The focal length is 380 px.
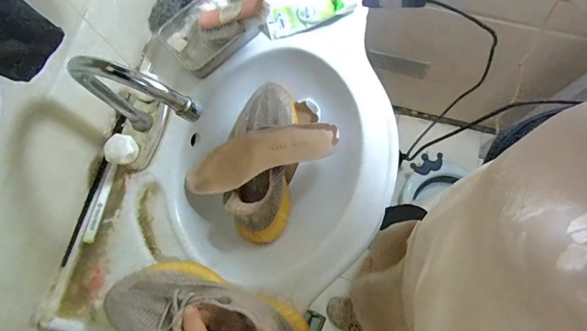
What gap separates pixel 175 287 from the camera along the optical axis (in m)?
0.49

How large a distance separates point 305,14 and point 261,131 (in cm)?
20.0

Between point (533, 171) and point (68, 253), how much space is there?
58.7 centimetres

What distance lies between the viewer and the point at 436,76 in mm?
1043

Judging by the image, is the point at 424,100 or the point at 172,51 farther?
the point at 424,100

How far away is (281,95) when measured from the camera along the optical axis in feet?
2.05

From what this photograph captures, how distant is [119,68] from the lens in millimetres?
370

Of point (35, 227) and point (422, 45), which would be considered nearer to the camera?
point (35, 227)

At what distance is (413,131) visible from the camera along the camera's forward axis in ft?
4.42

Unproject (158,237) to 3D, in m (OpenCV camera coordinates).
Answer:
(-0.193, 0.103, 0.557)

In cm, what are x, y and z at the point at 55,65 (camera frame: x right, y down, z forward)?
(-28.1, -11.9, 46.1)

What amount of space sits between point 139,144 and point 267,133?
0.19 meters

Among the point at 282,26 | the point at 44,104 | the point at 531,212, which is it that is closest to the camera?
the point at 531,212

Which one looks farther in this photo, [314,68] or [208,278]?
[314,68]

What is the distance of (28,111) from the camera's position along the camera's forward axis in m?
0.44

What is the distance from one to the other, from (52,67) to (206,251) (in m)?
0.30

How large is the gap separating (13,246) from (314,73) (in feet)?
1.53

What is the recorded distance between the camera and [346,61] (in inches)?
23.16

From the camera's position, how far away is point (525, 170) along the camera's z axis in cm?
22.9

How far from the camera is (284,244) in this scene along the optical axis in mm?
582

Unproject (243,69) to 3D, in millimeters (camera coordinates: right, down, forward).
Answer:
(-82, -160, 632)

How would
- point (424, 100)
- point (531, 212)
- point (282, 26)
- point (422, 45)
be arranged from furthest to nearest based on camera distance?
point (424, 100)
point (422, 45)
point (282, 26)
point (531, 212)

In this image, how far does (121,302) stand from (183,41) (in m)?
0.40
